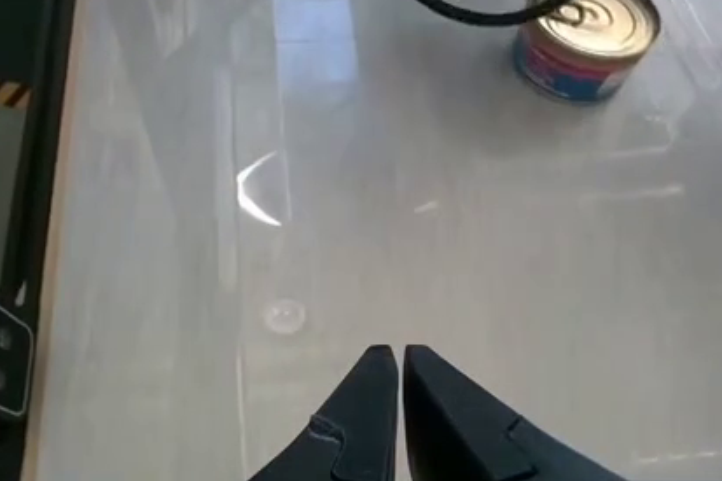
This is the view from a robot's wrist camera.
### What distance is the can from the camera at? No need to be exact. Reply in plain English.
The range from the camera to the can is 35 cm.

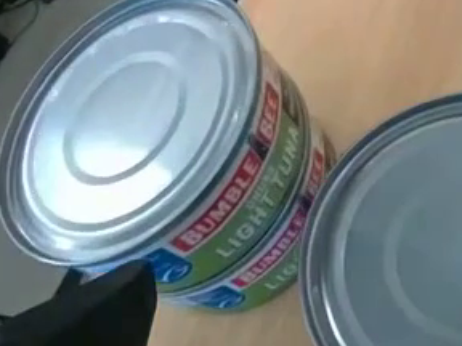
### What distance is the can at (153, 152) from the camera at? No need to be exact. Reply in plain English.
The range from the camera to the can at (153, 152) is 12 cm.

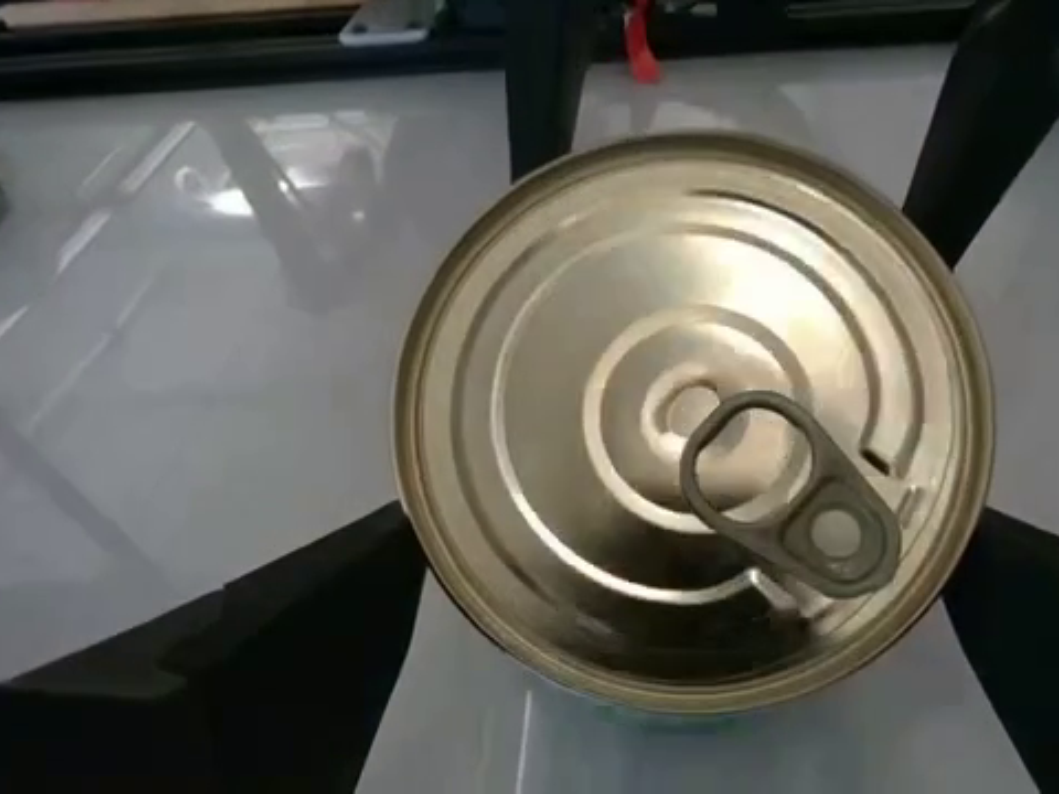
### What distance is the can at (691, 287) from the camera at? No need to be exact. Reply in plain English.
The range from the camera to the can at (691, 287) is 10 cm.

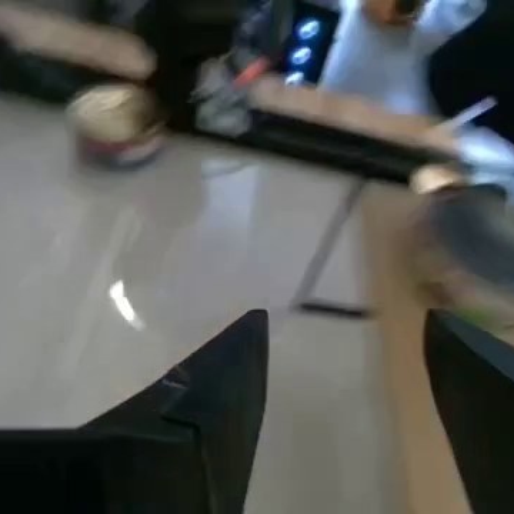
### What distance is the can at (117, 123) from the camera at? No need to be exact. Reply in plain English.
The range from the camera to the can at (117, 123) is 43 cm.

